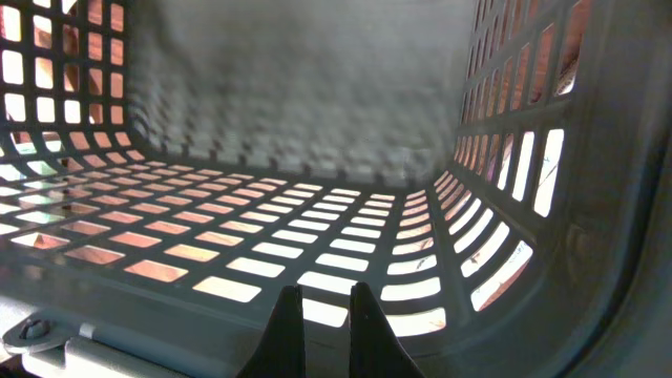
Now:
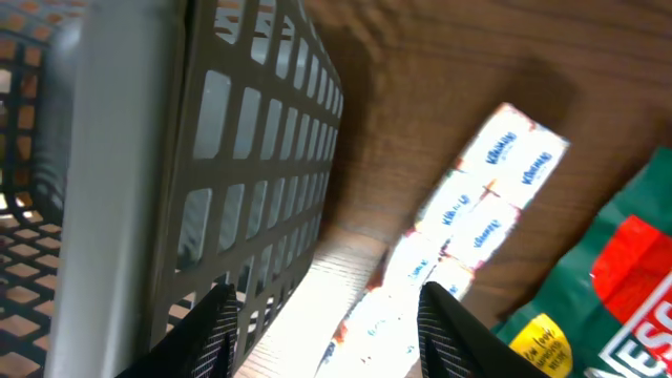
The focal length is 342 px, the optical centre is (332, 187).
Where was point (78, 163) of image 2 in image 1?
moved
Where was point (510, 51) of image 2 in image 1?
out of view
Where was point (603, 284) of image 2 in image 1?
out of view
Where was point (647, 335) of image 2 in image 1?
out of view
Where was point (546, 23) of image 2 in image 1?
out of view
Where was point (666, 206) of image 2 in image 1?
out of view
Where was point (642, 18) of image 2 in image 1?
out of view
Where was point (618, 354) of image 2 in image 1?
out of view
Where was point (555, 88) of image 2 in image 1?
out of view
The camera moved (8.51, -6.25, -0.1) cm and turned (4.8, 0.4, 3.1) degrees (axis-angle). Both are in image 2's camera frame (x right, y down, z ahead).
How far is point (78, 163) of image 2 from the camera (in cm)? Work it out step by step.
Same point in image 1: it moved, so can't triangulate
Estimated depth ≈ 6.8 cm
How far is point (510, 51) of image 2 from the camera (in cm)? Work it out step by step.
Same point in image 1: out of view, so can't triangulate
Estimated depth ≈ 28.5 cm
